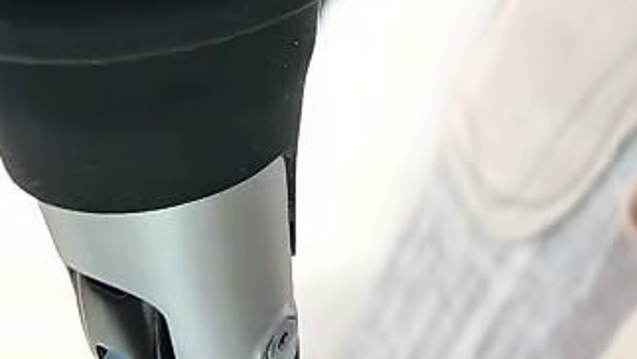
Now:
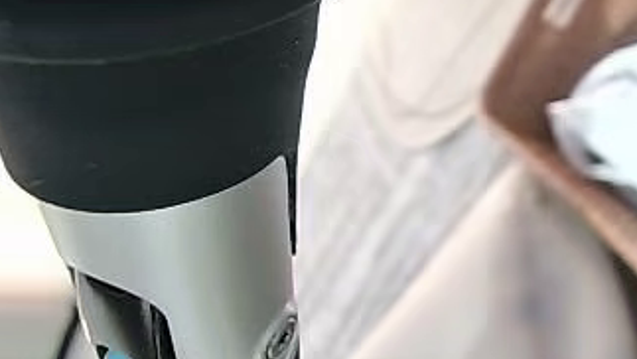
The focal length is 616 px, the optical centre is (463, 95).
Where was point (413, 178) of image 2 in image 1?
[513, 271]
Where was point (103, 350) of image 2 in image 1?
on the gripper
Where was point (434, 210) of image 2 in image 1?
[541, 306]
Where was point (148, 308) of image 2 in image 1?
on the gripper
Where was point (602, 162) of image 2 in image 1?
out of view
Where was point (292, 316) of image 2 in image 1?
on the gripper
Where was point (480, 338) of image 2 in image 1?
out of view
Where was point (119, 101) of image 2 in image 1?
on the gripper
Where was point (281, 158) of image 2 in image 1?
on the gripper
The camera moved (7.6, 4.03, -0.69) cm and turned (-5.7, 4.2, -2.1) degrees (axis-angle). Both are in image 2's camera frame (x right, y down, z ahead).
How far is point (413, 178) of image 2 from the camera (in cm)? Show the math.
In image 1: (513, 271)
Lens distortion: small
Corrected for the turn = (513, 271) rotated by (5.7, -4.2, 2.1) degrees = (462, 207)
Shift in x = 462 - 413 = 49 px
Pixels from centre = 462 - 463 = -1 px
Depth = (focal length × move right - pixels from centre × move ahead) / shift = (616 × 7.6 - (-1) × (-0.69)) / 49 = (4681.6 - 0.69) / 49 = 4680.91 / 49 = 95.5 cm
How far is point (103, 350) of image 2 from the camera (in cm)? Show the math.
In image 1: it moves with the camera, so can't triangulate
Estimated depth ≈ 6.6 cm
